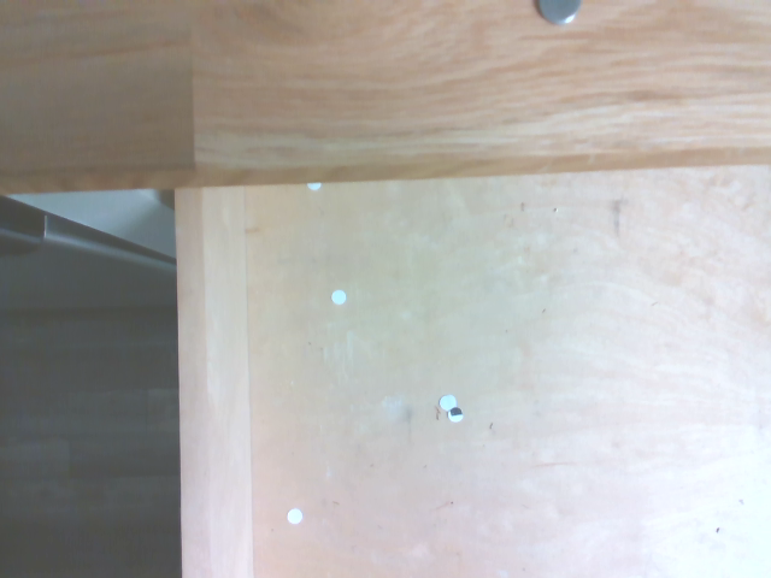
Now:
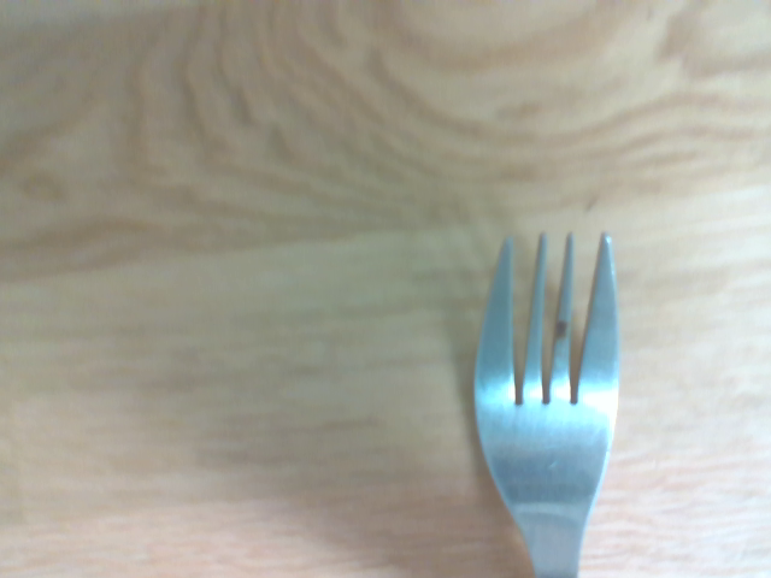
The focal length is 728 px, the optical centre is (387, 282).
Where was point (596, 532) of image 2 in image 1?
out of view
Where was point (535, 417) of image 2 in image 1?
out of view
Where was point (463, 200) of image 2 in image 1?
out of view
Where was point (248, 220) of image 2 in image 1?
out of view
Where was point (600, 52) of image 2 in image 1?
out of view
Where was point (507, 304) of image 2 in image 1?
out of view
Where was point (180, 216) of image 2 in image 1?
out of view
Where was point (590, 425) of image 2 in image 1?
out of view
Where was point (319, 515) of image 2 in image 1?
out of view
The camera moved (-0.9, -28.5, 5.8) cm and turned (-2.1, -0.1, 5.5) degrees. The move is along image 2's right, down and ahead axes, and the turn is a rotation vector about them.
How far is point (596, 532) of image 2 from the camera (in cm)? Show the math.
Same point in image 1: out of view, so can't triangulate
Depth by eye ≈ 15.5 cm
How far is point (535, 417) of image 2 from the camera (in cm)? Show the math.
Same point in image 1: out of view, so can't triangulate
Depth by eye ≈ 14.7 cm
